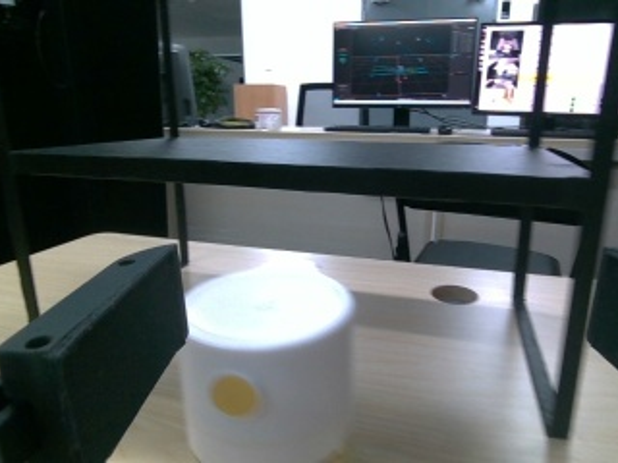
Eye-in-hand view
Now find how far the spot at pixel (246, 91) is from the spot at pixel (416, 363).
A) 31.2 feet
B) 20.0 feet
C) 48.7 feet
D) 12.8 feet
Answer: D
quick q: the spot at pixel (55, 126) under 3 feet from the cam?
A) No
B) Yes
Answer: A
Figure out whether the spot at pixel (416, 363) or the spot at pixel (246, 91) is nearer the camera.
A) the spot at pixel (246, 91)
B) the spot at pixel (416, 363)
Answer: B
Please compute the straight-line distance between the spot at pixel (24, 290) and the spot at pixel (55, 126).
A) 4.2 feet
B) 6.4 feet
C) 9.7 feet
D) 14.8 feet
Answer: A
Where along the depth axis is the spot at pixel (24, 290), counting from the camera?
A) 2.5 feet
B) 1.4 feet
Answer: B
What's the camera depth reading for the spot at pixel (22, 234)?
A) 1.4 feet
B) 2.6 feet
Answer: A
